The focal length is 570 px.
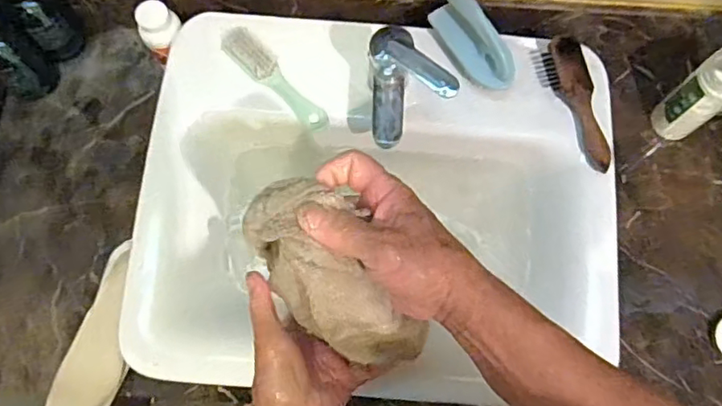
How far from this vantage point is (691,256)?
72.5 cm

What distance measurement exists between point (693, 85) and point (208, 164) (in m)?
0.595

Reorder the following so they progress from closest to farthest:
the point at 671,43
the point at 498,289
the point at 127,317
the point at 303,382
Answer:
the point at 498,289
the point at 303,382
the point at 127,317
the point at 671,43

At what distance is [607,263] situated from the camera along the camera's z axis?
0.644 m

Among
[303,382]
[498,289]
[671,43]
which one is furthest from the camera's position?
[671,43]

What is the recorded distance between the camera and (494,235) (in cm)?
70.3

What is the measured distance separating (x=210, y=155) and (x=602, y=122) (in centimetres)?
46.4

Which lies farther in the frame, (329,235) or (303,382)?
(303,382)

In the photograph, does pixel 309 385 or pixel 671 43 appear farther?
pixel 671 43

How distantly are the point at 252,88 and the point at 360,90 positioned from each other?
12.9 centimetres

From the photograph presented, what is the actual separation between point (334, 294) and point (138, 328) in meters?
0.311

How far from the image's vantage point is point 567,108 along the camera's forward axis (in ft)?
2.200

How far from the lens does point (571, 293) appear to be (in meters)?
0.656

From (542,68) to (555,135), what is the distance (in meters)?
0.083

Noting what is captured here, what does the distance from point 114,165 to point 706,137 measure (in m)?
0.790

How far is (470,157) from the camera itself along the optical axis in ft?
2.334

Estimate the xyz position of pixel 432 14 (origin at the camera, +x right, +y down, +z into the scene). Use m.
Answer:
(0.086, -0.224, 0.685)

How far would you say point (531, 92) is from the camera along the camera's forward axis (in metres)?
0.684

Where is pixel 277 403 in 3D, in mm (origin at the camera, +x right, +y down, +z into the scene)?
(-67, 162, 461)

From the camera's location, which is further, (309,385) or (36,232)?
(36,232)

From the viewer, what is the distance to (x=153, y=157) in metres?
0.666

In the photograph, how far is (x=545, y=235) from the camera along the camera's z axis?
68.2cm

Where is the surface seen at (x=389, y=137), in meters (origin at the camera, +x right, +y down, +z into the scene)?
(0.031, -0.069, 0.610)
